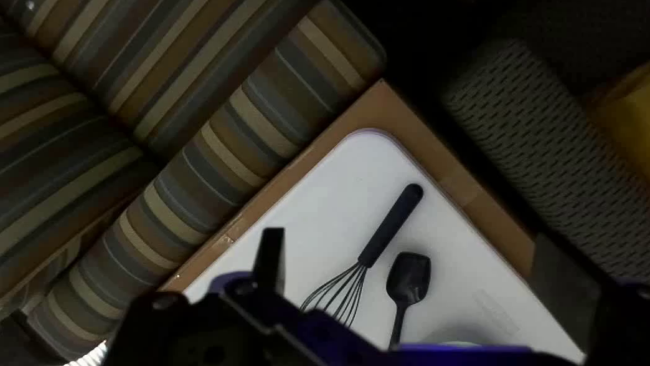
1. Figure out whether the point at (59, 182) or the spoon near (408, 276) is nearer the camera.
spoon near (408, 276)
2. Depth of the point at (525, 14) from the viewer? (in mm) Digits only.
647
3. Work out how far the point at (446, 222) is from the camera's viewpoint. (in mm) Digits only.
582
